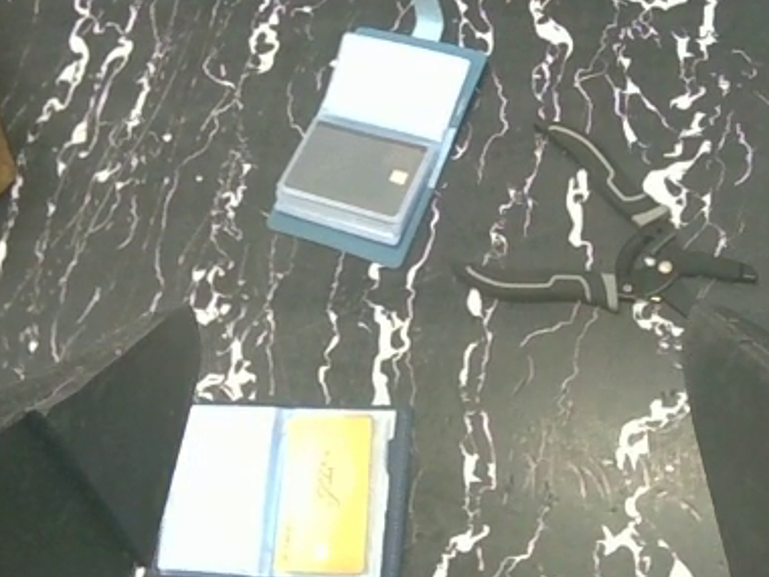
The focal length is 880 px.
Jaw opening for the yellow credit card seen at (326, 440)? Use inches.

2.1

Please tell me the depth of the yellow credit card seen at (326, 440) as seen from the camera. Use inches.

20.2

How long does the yellow credit card seen at (326, 440) measure from end to end? Use inches.

3.4

